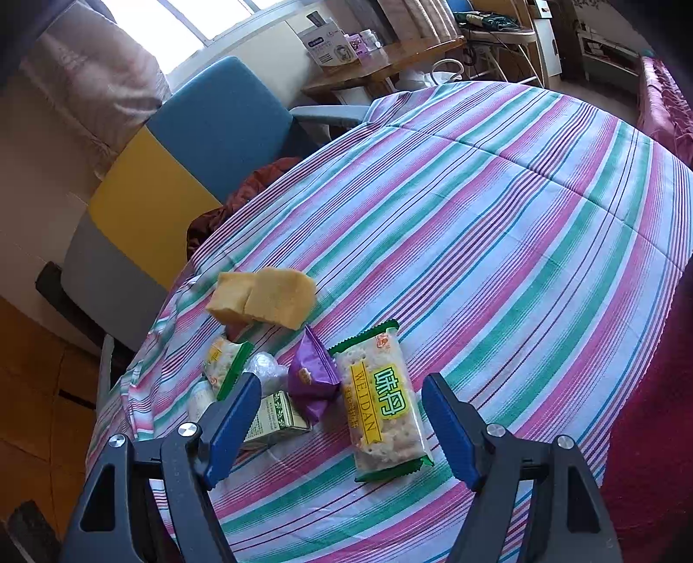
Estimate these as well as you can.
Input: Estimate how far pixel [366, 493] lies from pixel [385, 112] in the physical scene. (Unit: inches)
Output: 22.3
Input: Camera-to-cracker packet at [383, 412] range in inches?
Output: 6.2
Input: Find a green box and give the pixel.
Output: [272, 418]
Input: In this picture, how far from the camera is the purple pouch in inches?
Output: 6.8
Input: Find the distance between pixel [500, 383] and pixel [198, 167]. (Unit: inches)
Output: 36.0
